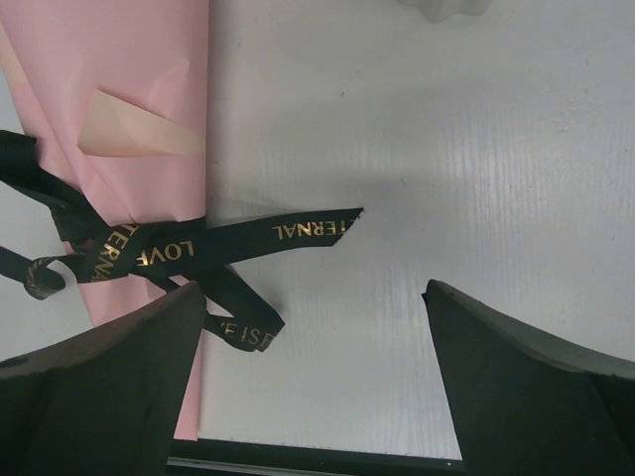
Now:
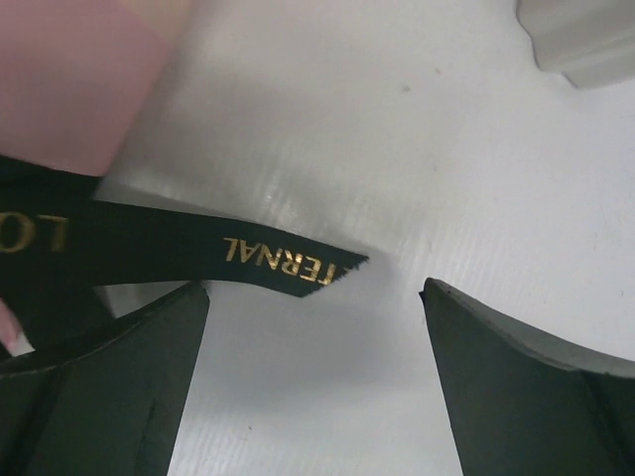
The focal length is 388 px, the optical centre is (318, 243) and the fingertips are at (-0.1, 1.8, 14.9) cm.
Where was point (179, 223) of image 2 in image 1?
[246, 227]
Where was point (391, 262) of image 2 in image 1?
[380, 203]
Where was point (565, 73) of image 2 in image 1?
[457, 12]
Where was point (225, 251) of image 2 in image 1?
[277, 234]
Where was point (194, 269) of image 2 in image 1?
[266, 248]
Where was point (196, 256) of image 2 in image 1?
[263, 241]
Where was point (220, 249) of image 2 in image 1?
[274, 234]
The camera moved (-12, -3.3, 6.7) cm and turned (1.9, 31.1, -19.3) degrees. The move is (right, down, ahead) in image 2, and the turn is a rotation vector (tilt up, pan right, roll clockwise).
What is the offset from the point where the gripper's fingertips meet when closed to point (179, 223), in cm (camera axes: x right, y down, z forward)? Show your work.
In image 1: (246, 227)
Lens distortion: small
Without the rotation = (246, 227) rotated by (-1.9, -31.1, 19.3) degrees = (-9, 164)
Parallax in x = -9 - 179 = -188 px
Pixels from centre = -9 - 318 = -327 px
Depth = (focal length * move right - pixels from centre * move ahead) / parallax = (388 * (-12) - (-327) * 6.7) / (-188) = (-4656 - (-2190.9)) / (-188) = -2465.1 / (-188) = 13.1 cm
Right of the camera = (x - centre x) * depth / focal length = (179 - 318) * 13.1 / 388 = -4.7 cm
Down from the camera = (y - centre y) * depth / focal length = (223 - 243) * 13.1 / 388 = -0.7 cm
From the fingertips = (right, down, depth) - fingertips = (-4.7, -0.7, 13.1) - (-0.1, 1.8, 14.9) = (-4.6, -2.5, -1.8) cm
Is that point where the fingertips would close? no
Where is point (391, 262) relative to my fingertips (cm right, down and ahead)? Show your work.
In image 1: (380, 203)
Lens distortion: small
Without the rotation = (380, 203) rotated by (-1.9, -31.1, 19.3) degrees = (174, 201)
Parallax in x = 174 - 391 = -217 px
Pixels from centre = 174 - 318 = -144 px
Depth = (focal length * move right - pixels from centre * move ahead) / parallax = (388 * (-12) - (-144) * 6.7) / (-217) = (-4656 - (-964.8)) / (-217) = -3691.2 / (-217) = 17.0 cm
Right of the camera = (x - centre x) * depth / focal length = (391 - 318) * 17.0 / 388 = 3.2 cm
Down from the camera = (y - centre y) * depth / focal length = (262 - 243) * 17.0 / 388 = 0.8 cm
From the fingertips = (right, down, depth) - fingertips = (3.2, 0.8, 17.0) - (-0.1, 1.8, 14.9) = (3.3, -1.0, 2.1) cm
Is that point where the fingertips would close? no
